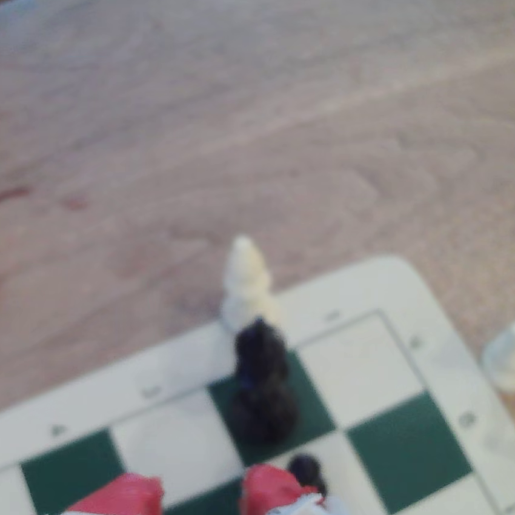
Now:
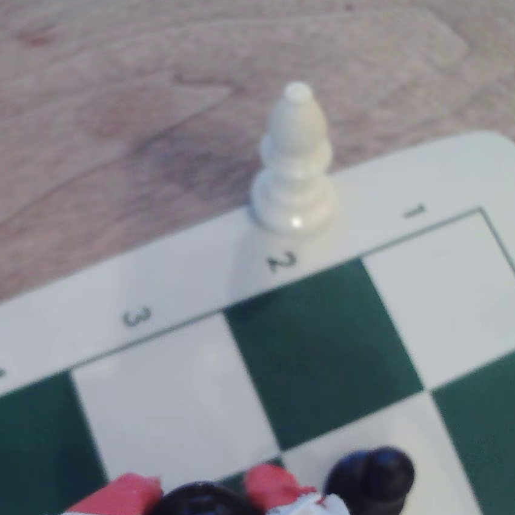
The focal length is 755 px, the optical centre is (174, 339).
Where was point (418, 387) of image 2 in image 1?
[335, 429]
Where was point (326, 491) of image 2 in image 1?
hidden
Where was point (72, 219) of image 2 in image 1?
[107, 332]
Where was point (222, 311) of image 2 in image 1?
[206, 386]
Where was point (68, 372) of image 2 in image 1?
[108, 428]
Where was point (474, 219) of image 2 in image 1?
[374, 318]
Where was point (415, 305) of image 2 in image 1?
[331, 376]
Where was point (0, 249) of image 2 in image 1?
[59, 352]
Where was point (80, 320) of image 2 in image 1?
[114, 395]
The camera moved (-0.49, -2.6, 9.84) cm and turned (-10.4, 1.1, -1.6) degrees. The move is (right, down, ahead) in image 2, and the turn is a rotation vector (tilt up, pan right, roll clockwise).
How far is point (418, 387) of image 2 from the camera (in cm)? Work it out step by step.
In image 1: (335, 429)
Lens distortion: too large to triangulate
Depth by eye ~ 16.5 cm
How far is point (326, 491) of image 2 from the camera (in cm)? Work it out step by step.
In image 1: hidden, so can't triangulate
Depth by eye ~ 15.7 cm
